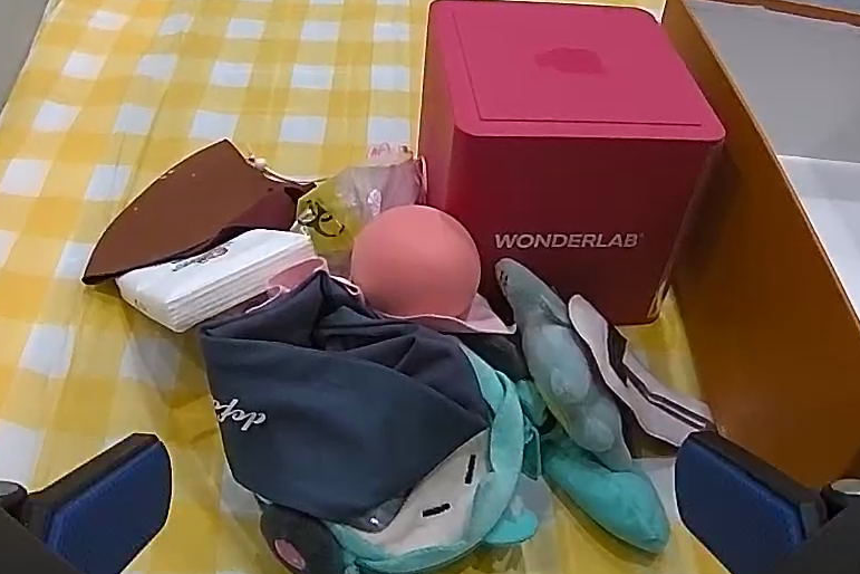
distance from camera to the navy cloth at (340, 403)? About 0.286 m.
Camera-to-red cube box at (570, 136) range? About 0.318 m.
What's the depth of the teal plush doll at (588, 464) in this frame? About 0.322 m.
